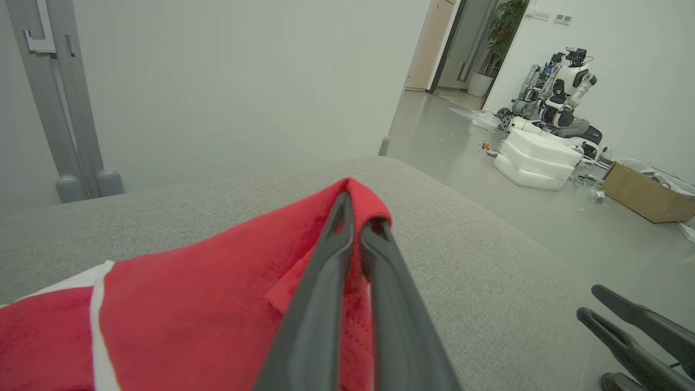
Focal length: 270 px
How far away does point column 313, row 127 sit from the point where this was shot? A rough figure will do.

87 centimetres

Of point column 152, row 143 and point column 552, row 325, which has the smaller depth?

point column 552, row 325

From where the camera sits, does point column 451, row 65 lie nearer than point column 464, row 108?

no

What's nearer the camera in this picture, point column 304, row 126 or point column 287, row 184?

point column 287, row 184

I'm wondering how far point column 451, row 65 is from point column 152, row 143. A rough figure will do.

478 centimetres

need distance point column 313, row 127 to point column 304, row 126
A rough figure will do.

4 centimetres

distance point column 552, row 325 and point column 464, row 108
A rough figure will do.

395 centimetres

